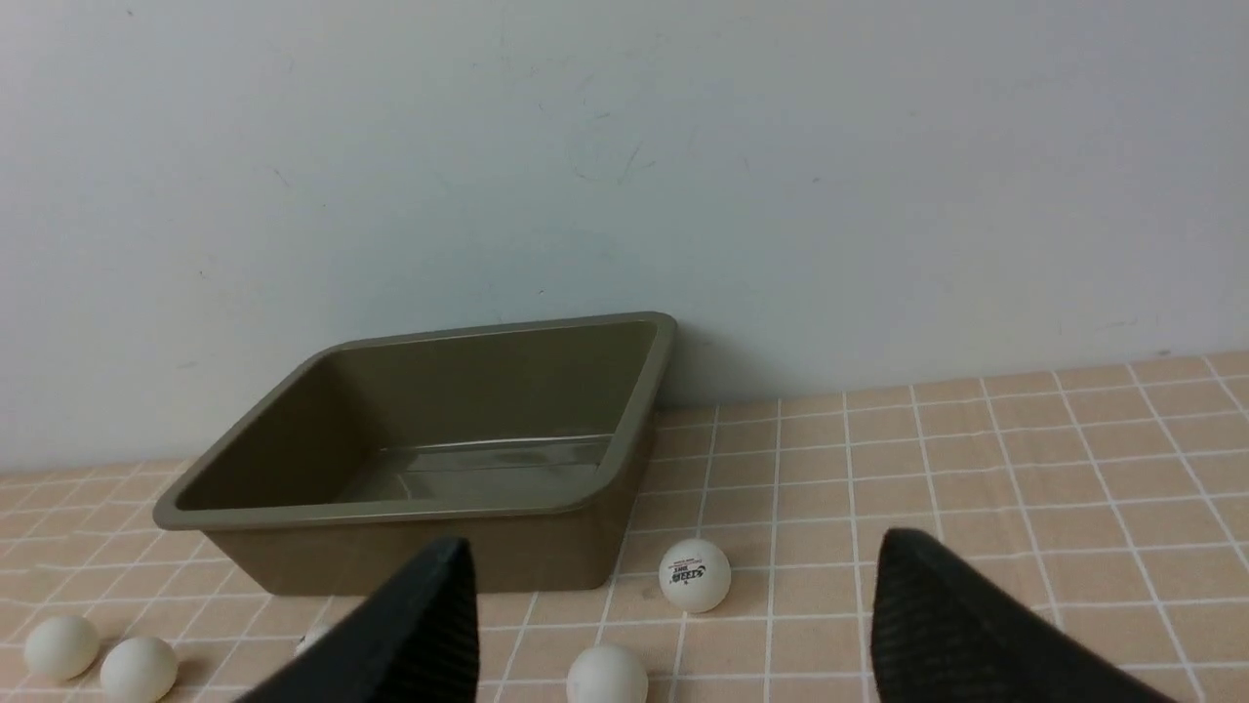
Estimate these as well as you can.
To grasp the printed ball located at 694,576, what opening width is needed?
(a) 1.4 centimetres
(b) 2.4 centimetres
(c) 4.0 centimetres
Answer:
c
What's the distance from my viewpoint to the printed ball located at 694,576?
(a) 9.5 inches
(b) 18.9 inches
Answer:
b
